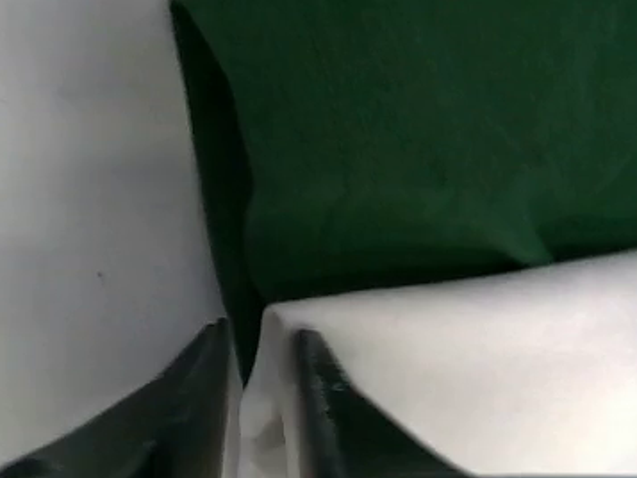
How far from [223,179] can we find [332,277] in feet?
0.110

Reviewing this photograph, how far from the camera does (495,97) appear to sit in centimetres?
16.9

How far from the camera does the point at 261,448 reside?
0.166 meters

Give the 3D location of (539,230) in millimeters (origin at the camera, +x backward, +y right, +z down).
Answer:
(-193, 60, -2)

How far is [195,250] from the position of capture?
160mm

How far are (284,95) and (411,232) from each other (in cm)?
4.3

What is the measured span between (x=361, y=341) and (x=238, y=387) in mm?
35

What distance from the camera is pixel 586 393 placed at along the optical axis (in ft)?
0.593

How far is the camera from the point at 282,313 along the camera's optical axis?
152mm

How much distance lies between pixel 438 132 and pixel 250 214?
4.6 centimetres

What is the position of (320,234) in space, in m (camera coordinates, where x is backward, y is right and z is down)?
(-0.153, 0.000, -0.001)

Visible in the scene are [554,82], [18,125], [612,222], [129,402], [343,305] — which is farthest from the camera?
[612,222]

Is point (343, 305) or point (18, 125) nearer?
point (18, 125)

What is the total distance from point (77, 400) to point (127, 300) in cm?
2.6

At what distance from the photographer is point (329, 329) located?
0.500 ft

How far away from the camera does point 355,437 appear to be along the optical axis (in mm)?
87

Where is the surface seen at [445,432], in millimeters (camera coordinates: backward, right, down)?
(-164, 30, 45)

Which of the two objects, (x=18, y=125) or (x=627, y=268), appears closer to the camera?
(x=18, y=125)

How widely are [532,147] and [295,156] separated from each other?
2.70 inches

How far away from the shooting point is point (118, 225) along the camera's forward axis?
149 mm

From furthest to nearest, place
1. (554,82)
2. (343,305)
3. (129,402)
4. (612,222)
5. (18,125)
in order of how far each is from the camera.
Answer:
(612,222) → (554,82) → (343,305) → (18,125) → (129,402)

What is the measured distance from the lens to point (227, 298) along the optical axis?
16.4cm
